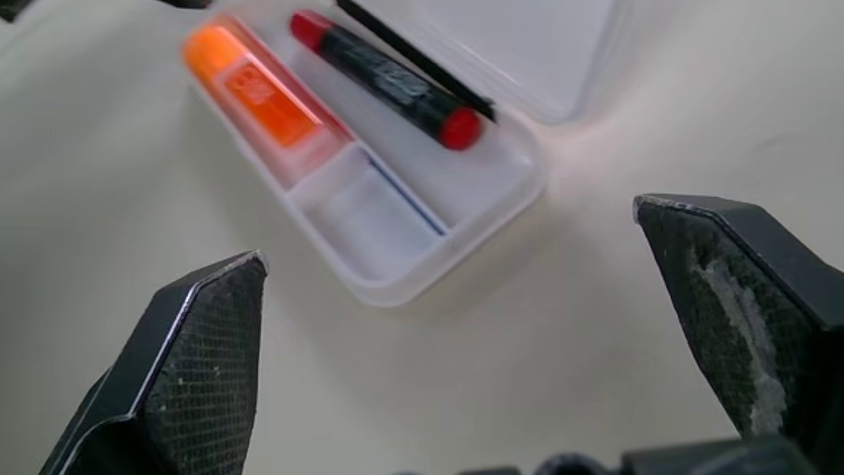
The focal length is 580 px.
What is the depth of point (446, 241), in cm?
20.2
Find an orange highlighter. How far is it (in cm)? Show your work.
Pixel: (279, 117)
Endpoints: (230, 123), (289, 73)
Apparent size = sqrt((289 - 230)**2 + (123 - 73)**2) = 77 px
Actual size ~ 3.6 cm
Distance = focal length * actual size / apparent size = 580 * 3.6 / 77 = 27.1 cm
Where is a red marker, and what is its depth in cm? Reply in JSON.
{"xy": [433, 110], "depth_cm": 22.8}
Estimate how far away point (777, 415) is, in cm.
6.5
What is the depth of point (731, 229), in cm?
7.4
